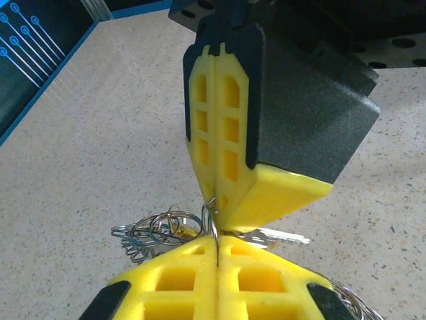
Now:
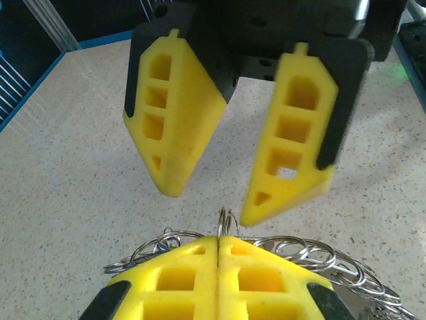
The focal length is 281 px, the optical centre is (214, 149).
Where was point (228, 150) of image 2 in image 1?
hidden
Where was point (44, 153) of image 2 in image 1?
[79, 122]
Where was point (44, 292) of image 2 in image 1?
[82, 254]
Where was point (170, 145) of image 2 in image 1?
moved
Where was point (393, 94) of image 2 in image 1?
out of view
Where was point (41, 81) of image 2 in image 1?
[75, 51]
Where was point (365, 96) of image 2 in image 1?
[417, 79]
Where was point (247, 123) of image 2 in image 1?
hidden
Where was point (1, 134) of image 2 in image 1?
[38, 101]
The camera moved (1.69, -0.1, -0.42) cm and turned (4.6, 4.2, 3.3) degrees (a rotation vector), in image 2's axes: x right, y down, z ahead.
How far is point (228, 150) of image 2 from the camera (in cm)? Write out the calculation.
Match in image 1: hidden, so can't triangulate
Estimated depth ≈ 35.6 cm
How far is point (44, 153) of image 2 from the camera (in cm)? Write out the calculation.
Match in image 1: (79, 122)
Lens distortion: small
Corrected for the turn = (79, 122) rotated by (-4.6, -4.2, -3.3) degrees = (52, 153)
Parallax in x = 52 − 44 = 8 px, too small to triangulate
Estimated depth ≈ 46.0 cm
